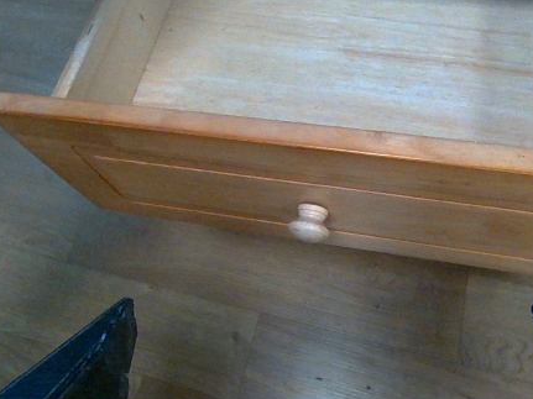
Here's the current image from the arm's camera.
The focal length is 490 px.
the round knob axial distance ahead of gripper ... 16 centimetres.
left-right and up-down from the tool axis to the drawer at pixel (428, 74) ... Right: 10 centimetres, down: 3 centimetres.
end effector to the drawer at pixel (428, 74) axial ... 29 centimetres.
